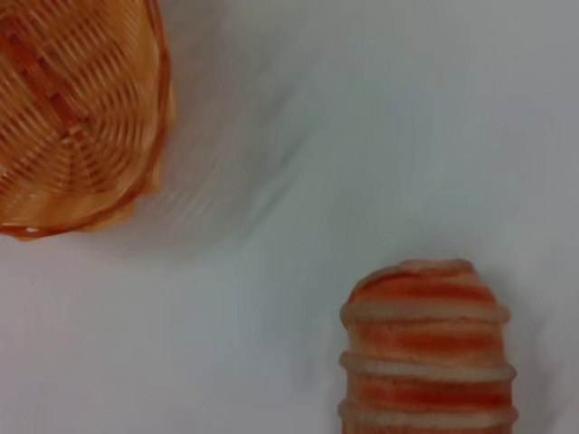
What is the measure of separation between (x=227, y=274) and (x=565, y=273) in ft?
0.459

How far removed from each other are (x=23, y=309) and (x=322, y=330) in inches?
5.37

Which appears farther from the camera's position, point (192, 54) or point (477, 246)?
point (192, 54)

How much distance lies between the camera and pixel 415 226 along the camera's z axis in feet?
0.769

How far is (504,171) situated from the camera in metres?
0.235

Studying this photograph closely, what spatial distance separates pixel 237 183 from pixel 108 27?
0.320 ft

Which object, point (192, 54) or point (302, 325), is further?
point (192, 54)

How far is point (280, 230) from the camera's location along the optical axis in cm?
24.2

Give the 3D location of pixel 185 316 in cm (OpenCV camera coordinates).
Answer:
(-4.8, 4.3, 24.0)

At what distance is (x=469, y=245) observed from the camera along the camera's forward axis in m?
0.230

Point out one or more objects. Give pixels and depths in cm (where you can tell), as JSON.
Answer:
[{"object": "basket", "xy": [109, 136], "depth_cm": 25.0}, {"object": "bread", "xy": [425, 363]}]

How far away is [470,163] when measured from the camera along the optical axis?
0.237 meters

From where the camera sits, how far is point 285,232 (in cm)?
24.2

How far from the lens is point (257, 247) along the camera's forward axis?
24.2 centimetres

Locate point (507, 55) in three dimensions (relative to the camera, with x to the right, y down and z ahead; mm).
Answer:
(94, -72, 246)

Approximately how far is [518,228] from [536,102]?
5.7 cm

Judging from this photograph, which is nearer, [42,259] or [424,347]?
[424,347]

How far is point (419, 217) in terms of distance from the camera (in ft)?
0.771
